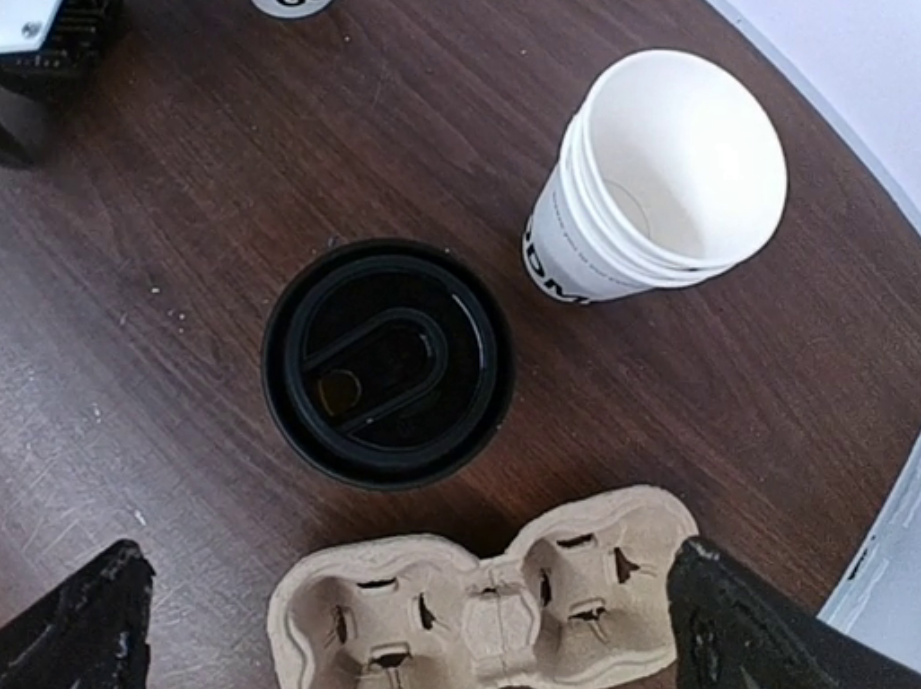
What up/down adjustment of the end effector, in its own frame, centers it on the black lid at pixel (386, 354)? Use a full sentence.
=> In the gripper frame, the vertical correction needed to align with the black lid at pixel (386, 354) is 2.2 cm down.
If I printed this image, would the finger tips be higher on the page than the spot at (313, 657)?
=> Yes.
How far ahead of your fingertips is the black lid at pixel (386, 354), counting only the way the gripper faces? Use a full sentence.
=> The black lid at pixel (386, 354) lies ahead of the gripper tips, along the gripper axis, by 10.9 cm.
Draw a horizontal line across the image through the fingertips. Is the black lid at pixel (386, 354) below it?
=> No.
